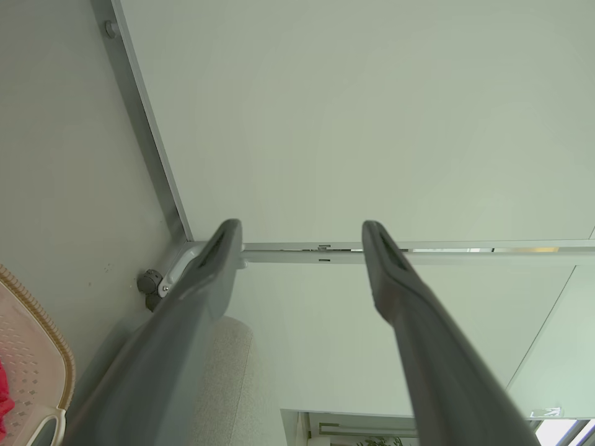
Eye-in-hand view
**Question:** depth from camera for the spot at [90, 316]
**Answer:** 62.9 cm

**Question:** depth from camera for the spot at [588, 153]
**Answer:** 68.2 cm

**Question:** depth from camera for the spot at [201, 427]
**Answer:** 51.3 cm

